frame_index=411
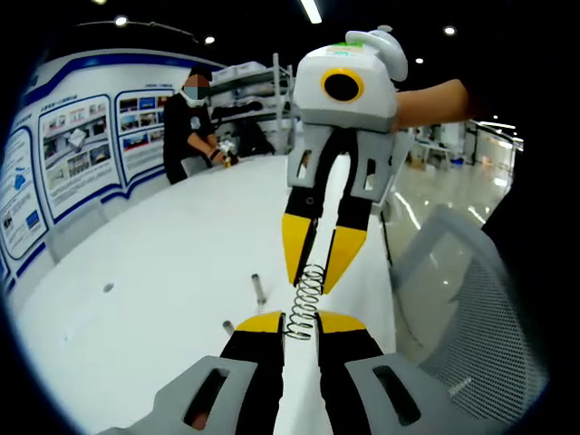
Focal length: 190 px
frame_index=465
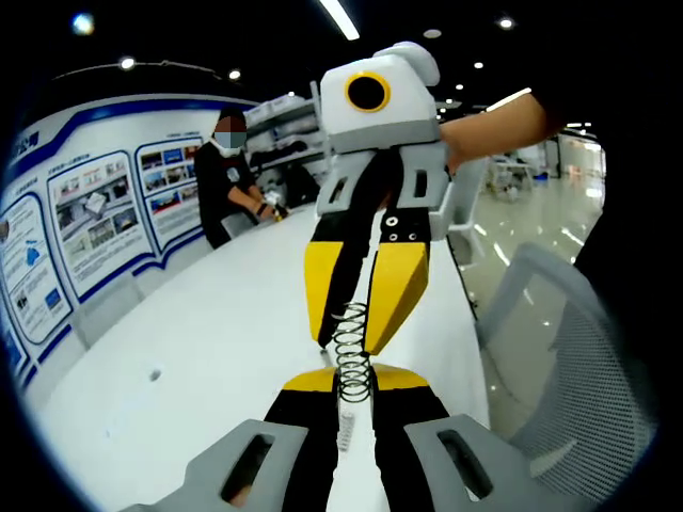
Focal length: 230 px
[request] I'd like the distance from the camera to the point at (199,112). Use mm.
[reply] 1870 millimetres
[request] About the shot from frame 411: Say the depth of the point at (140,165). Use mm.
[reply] 1659 millimetres
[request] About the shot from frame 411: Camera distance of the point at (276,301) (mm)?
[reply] 296 millimetres
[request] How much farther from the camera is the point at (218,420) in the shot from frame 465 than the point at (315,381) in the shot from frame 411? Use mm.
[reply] 60 millimetres
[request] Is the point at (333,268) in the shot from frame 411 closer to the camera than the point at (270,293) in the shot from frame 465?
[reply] yes
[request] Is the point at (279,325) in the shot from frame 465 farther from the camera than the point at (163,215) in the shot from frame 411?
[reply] no
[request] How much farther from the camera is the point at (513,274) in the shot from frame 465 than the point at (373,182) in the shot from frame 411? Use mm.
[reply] 141 millimetres
